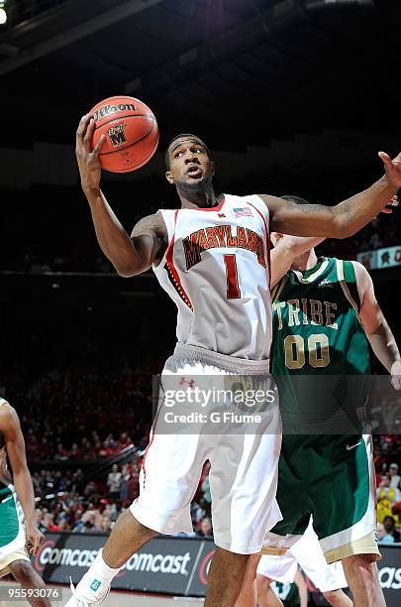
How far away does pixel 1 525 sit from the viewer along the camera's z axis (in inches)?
189

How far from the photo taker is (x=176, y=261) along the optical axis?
3551mm

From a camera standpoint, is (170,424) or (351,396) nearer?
(170,424)

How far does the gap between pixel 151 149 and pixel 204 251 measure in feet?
1.94

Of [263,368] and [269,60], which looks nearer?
[263,368]

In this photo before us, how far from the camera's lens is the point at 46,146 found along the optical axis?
2377cm

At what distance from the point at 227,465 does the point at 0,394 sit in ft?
58.7

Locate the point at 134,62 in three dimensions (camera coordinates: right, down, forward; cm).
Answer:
(-158, -572, 1933)

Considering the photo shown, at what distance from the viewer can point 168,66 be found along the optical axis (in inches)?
735

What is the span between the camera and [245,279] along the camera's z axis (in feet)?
11.5

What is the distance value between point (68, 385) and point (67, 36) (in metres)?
8.76

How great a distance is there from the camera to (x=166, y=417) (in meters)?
3.40

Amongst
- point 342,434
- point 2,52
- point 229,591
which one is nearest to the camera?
point 229,591

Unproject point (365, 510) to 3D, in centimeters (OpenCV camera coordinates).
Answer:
(79, 99, 388)

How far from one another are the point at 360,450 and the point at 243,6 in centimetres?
1416

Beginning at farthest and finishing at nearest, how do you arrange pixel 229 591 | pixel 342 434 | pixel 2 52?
pixel 2 52 → pixel 342 434 → pixel 229 591

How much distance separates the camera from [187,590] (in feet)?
26.8

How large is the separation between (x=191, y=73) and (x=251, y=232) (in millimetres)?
15385

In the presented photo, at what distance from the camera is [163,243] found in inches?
141

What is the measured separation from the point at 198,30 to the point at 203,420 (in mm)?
15415

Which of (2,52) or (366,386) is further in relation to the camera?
(2,52)

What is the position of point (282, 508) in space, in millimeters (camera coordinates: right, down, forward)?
(414, 1030, 4090)

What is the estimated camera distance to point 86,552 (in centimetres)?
925
